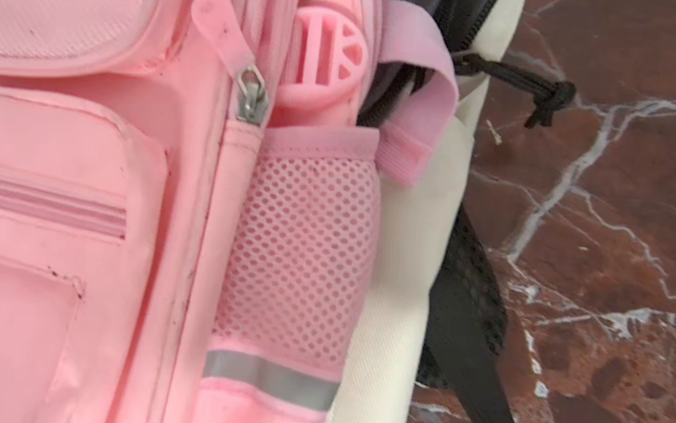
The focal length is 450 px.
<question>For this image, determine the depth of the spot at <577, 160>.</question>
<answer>22 cm</answer>
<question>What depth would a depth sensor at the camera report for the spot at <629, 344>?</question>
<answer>21 cm</answer>
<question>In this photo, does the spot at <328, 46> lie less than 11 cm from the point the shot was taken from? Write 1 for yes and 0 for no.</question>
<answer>0</answer>
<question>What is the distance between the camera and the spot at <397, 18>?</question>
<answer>17 cm</answer>
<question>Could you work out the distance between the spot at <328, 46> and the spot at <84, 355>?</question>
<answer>13 cm</answer>
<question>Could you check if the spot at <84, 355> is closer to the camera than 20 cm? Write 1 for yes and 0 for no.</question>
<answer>1</answer>
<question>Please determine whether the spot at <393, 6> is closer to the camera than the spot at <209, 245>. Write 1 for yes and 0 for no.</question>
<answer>0</answer>
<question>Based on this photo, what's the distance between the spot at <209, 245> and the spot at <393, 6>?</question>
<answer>11 cm</answer>
